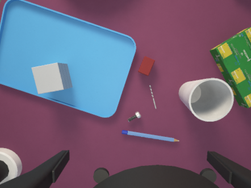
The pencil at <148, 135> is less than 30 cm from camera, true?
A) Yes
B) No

B

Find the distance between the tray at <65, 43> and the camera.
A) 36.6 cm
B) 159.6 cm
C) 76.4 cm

A

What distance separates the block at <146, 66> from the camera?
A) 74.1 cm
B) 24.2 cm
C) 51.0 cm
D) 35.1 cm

D

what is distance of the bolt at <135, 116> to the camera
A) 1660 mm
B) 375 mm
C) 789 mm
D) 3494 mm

B

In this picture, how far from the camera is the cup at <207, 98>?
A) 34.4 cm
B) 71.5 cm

A

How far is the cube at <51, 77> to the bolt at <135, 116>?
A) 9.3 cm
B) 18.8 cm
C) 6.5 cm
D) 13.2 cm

B

